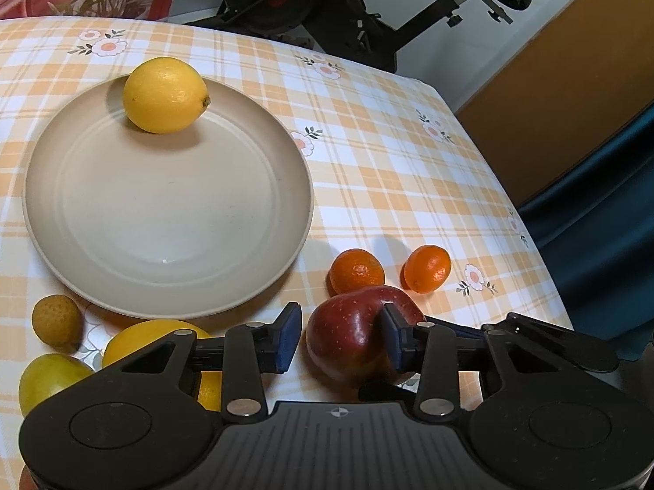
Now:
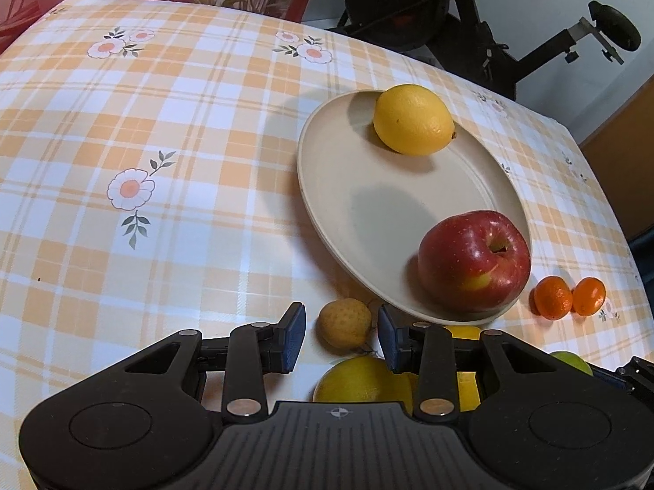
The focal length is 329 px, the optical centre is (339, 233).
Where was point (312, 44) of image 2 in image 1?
[111, 37]
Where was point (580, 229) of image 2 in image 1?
[431, 190]
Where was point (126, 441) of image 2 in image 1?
on the gripper
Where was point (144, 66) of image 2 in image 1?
out of view
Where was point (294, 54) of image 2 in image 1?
[88, 51]
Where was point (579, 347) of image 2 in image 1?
hidden
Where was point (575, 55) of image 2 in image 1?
[458, 19]
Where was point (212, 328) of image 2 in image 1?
out of view
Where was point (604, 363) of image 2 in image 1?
hidden
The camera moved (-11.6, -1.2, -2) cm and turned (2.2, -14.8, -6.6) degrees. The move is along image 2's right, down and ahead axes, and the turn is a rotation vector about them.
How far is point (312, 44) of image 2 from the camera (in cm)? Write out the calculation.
Match in image 1: (111, 37)
Lens distortion: too large to triangulate
Estimated depth ≈ 31.3 cm
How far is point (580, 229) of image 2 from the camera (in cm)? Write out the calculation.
Match in image 1: (431, 190)
Lens distortion: too large to triangulate
Estimated depth ≈ 33.9 cm
